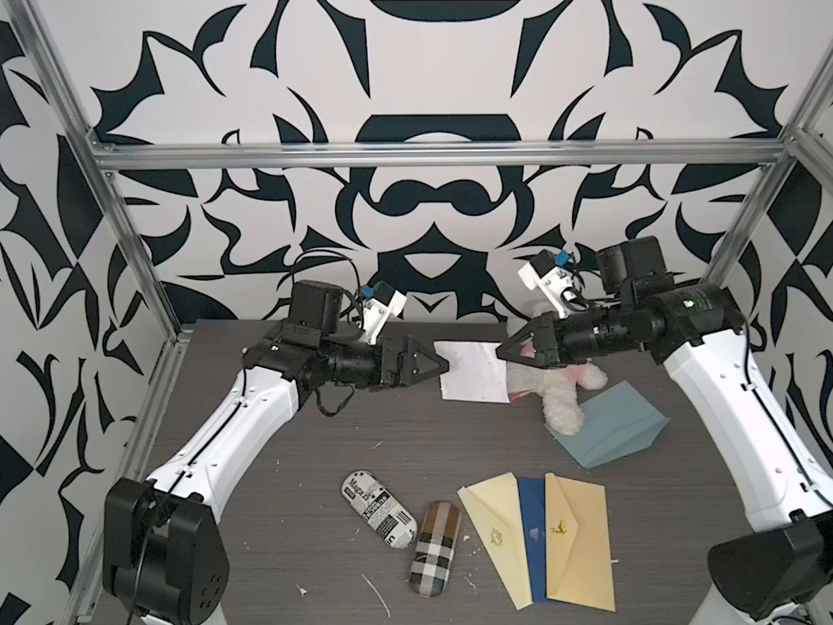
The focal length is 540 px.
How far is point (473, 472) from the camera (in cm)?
99.2
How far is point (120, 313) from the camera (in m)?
1.08
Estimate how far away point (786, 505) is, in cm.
45.1
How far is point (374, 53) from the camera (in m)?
0.83
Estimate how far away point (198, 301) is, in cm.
120.4
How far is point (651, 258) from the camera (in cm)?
58.8
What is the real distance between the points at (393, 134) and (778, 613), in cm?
85.3
